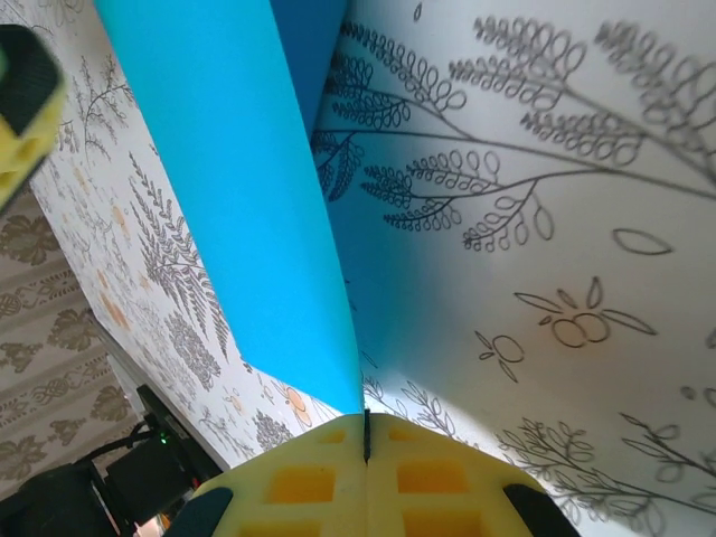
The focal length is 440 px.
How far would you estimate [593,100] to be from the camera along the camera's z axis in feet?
0.170

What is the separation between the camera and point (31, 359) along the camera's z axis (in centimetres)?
59.6

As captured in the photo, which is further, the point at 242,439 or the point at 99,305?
the point at 99,305

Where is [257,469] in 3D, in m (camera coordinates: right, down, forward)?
(-0.016, 0.031, 0.067)

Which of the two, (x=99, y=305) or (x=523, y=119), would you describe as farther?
(x=99, y=305)

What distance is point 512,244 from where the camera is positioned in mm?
68

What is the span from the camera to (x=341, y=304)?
0.084 metres

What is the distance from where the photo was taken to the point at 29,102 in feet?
0.371

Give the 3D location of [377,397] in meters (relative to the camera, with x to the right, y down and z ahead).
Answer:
(0.004, 0.035, 0.119)

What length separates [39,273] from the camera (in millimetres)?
576

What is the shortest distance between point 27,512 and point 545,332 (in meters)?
0.424

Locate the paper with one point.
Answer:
(235, 190)

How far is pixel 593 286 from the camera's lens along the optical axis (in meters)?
0.062

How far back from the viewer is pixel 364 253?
9.6cm

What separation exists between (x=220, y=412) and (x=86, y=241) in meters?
0.201

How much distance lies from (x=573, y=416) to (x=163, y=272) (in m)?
0.204

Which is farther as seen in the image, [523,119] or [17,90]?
[17,90]
